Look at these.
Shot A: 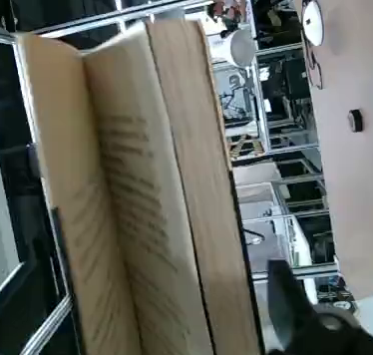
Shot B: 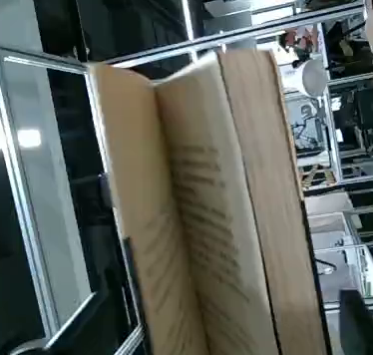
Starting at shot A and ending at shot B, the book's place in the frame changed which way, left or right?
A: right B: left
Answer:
A
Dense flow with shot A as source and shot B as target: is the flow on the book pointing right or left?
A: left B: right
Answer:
B
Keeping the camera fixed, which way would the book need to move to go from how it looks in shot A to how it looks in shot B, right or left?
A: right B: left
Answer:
A
